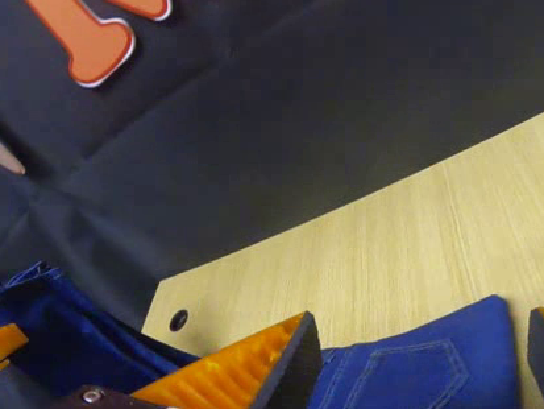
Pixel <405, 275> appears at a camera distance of 45.6 cm.
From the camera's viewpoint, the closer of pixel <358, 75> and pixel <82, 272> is pixel <358, 75>.
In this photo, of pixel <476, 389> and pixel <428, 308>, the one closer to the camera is pixel <476, 389>.
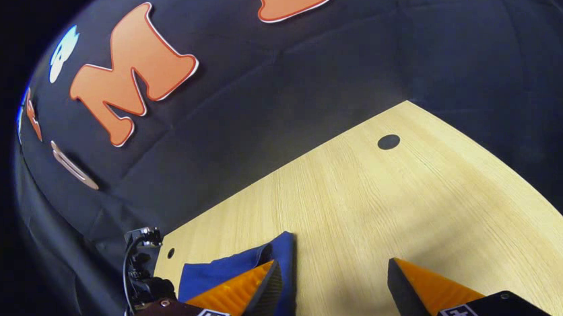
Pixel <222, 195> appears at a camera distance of 68.7 cm.
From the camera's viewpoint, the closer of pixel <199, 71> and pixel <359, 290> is pixel <359, 290>.
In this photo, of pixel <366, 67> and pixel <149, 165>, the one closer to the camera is pixel <366, 67>.
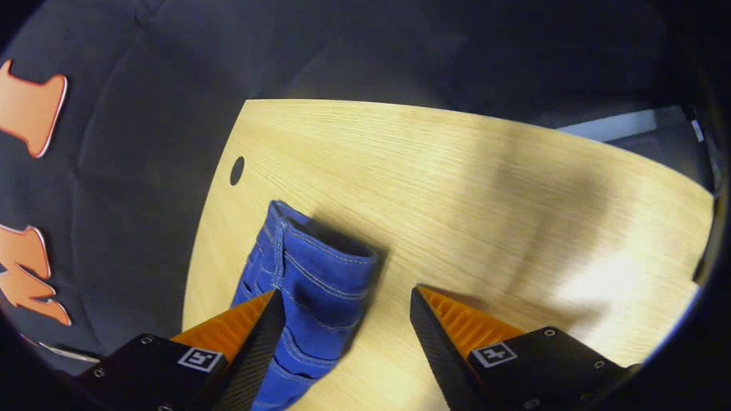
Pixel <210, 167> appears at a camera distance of 48.6 cm.
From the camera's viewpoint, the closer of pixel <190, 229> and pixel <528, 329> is pixel <528, 329>.
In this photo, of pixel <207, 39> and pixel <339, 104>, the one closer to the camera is pixel <339, 104>.
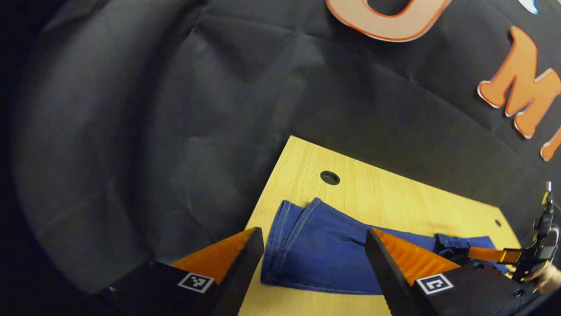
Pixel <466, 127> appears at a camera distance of 42.2 cm.
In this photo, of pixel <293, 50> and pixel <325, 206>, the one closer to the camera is pixel <325, 206>.
